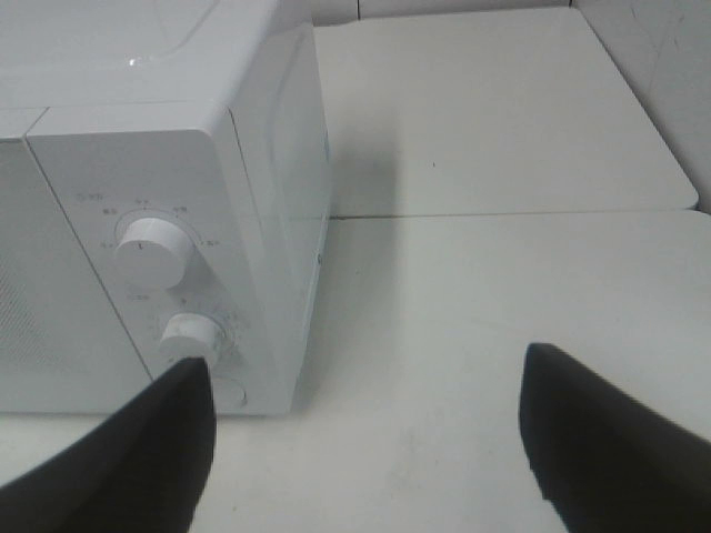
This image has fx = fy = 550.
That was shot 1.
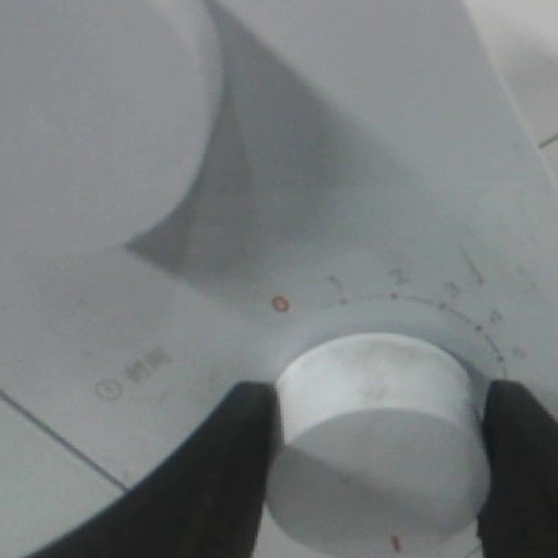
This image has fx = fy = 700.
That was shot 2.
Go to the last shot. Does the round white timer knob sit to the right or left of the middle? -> right
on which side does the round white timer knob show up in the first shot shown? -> left
